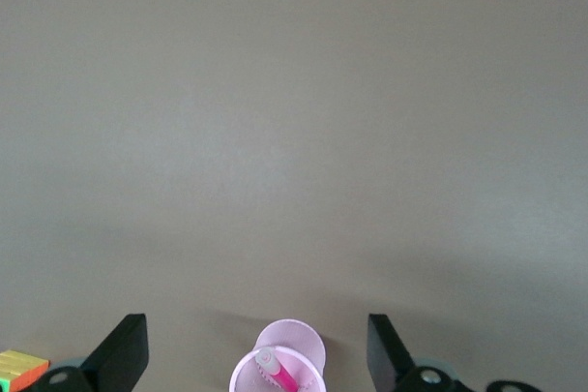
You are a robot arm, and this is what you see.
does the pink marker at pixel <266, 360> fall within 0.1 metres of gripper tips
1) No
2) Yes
1)
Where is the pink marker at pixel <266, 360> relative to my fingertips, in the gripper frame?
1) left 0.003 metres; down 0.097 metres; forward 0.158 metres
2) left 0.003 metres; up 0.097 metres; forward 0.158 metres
1)
